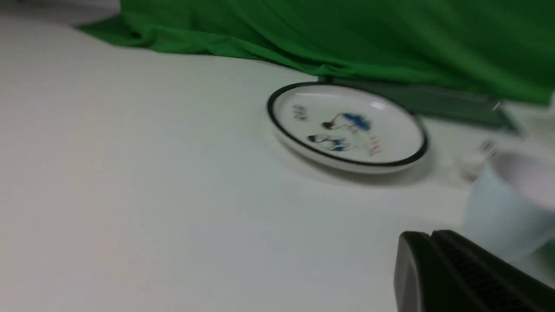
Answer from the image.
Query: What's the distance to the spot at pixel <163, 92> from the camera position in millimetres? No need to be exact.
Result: 487
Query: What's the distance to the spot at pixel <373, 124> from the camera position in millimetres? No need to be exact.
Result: 484
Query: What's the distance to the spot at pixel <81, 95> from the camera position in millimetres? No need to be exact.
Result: 452
